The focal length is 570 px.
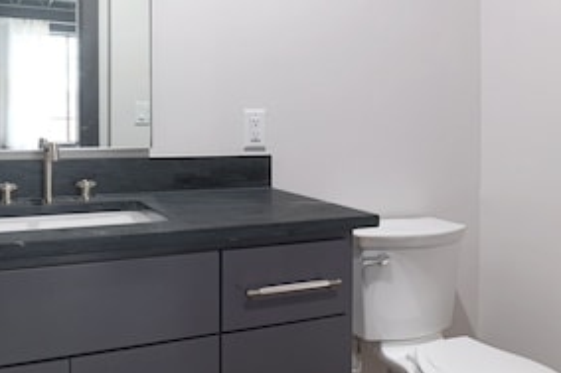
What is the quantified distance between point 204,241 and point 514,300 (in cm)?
147

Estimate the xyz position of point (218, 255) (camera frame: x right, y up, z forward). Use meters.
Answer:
(-0.13, -0.14, 1.16)

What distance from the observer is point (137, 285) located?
1.08 m

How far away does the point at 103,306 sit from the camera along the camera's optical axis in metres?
1.05

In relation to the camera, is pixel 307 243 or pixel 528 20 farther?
pixel 528 20

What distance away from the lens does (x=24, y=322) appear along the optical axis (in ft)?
3.26

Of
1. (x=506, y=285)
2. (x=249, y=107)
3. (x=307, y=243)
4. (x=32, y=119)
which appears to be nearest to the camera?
(x=307, y=243)

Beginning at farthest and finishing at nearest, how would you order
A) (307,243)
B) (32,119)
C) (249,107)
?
(249,107) > (32,119) > (307,243)

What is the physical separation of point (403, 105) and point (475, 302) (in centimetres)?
84

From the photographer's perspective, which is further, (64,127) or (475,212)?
(475,212)

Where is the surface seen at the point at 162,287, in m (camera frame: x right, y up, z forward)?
(-0.23, -0.19, 1.10)

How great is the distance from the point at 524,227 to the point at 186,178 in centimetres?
124

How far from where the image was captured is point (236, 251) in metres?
1.17

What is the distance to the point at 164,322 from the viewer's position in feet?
3.65

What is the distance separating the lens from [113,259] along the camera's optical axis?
1057 mm

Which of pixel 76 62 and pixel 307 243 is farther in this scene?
pixel 76 62

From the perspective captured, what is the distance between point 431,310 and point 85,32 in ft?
4.43

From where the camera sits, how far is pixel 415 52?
6.81 feet

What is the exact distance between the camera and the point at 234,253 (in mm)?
1171

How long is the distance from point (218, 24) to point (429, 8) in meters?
0.85

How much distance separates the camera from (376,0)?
198 cm

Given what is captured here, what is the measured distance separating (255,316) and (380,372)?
3.41 ft

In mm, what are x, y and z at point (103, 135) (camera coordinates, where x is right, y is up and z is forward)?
(-508, 149, 1587)
